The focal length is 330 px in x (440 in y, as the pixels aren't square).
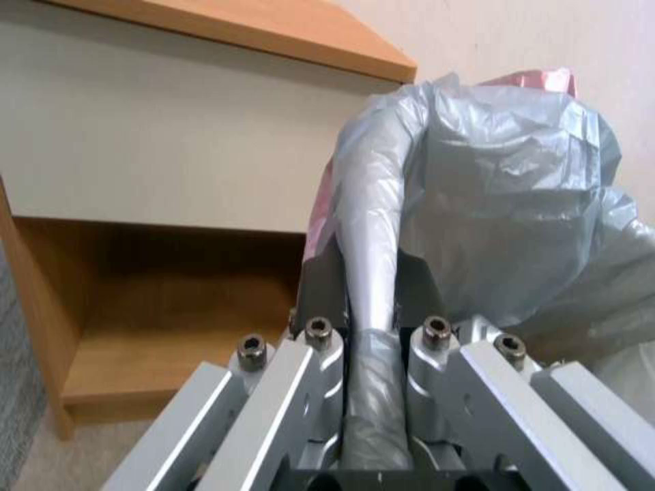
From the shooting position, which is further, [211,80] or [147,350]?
[147,350]

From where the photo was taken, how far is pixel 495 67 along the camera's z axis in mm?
762

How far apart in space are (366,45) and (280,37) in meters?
0.100

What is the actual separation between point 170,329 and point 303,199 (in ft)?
1.006

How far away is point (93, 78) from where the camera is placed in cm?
26.7

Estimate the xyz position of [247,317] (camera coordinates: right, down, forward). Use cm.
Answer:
(-14.0, 9.5, 58.4)

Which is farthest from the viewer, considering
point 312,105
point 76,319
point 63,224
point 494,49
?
point 494,49

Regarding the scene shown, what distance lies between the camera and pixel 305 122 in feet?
1.082

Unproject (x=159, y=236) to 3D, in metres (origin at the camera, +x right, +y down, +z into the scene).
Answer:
(-0.336, -0.013, 0.665)

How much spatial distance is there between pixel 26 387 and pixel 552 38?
1128mm

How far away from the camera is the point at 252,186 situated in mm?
350

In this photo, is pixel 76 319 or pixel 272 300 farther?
pixel 272 300

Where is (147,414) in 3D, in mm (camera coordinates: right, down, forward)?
(-268, 190, 492)

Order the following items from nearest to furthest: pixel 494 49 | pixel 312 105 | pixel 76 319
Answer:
pixel 312 105 < pixel 76 319 < pixel 494 49

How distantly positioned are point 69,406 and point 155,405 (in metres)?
0.105

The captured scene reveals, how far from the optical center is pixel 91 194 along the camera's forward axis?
31.1cm

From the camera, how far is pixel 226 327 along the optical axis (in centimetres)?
55.7

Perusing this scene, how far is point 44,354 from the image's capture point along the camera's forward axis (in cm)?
38.7

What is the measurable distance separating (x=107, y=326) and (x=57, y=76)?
1.096 feet

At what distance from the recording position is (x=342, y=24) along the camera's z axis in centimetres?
41.0

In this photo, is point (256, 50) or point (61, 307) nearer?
point (256, 50)

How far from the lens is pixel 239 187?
34.7cm

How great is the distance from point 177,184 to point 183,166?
0.056 ft
